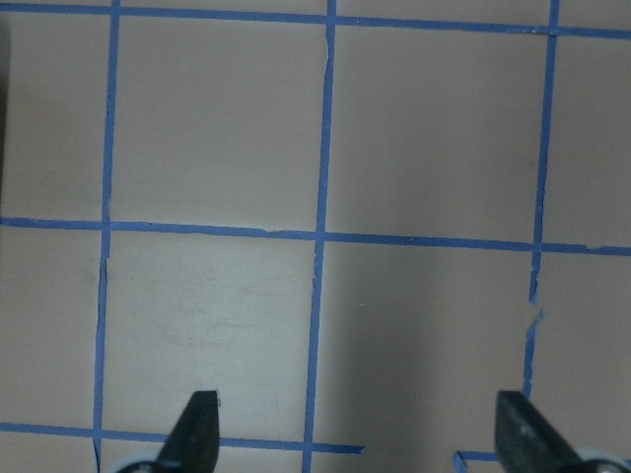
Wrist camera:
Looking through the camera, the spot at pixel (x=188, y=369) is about 51.0 centimeters away.
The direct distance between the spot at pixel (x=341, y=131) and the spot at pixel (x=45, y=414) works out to 45.9 centimeters.
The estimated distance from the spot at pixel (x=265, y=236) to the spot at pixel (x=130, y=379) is 22.1 centimeters.
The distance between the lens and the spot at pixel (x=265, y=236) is 50.6 centimeters.
